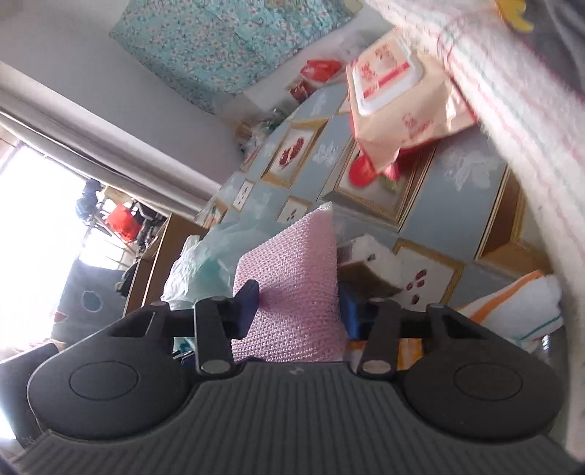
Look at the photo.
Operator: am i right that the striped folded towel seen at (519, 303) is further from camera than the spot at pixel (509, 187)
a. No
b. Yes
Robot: a
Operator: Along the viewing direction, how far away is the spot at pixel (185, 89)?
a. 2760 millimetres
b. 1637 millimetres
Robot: b
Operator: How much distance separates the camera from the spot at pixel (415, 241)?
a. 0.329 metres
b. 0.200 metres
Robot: b
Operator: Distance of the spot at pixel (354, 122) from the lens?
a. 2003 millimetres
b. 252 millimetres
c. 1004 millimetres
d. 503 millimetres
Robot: b
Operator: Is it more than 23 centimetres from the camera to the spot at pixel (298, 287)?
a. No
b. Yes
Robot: a
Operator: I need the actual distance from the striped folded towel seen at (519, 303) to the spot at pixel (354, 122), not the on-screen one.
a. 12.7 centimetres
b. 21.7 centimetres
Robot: b
